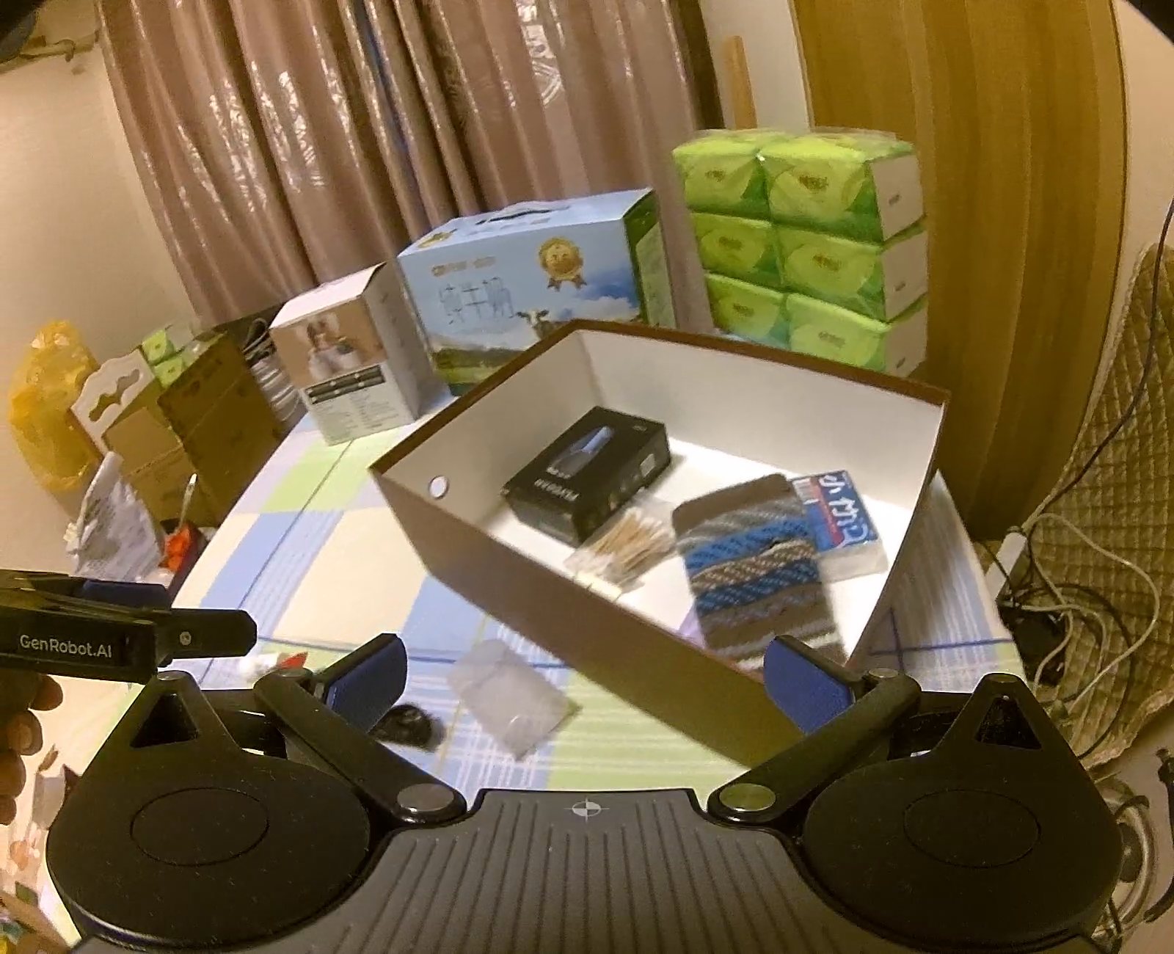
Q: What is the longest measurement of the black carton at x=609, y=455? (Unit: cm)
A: ~13.7 cm.
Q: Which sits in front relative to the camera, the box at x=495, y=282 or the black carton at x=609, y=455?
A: The black carton.
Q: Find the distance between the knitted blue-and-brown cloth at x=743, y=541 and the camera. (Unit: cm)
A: ~34.6 cm.
